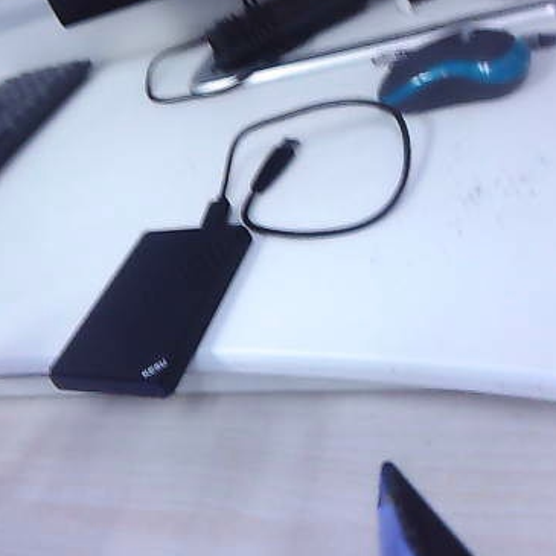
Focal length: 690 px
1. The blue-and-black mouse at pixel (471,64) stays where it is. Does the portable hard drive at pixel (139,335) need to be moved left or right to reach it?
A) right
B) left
A
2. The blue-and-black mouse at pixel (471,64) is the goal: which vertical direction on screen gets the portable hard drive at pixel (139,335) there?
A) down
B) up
B
